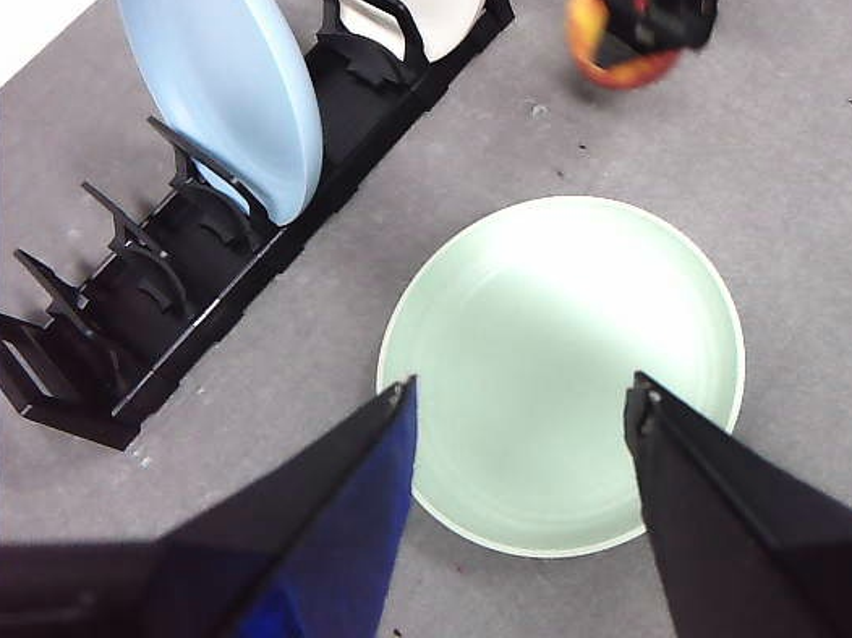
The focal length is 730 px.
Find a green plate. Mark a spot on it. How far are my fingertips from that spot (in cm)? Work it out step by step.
Where the fingertips would meet: at (523, 399), depth ≈ 13.3 cm
Green plate: at (559, 371), depth ≈ 41.3 cm
Forward = object depth - fingertip depth = 41.3 - 13.3 = 28.0 cm
Right of the fingertips ≈ 2.0 cm
Down from the fingertips ≈ 4.1 cm
Total distance = √(forward² + right² + down²) = √(28.0² + 2.0² + 4.1²) = 28.4 cm
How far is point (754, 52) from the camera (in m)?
0.48
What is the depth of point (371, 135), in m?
0.51
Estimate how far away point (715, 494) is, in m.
0.09
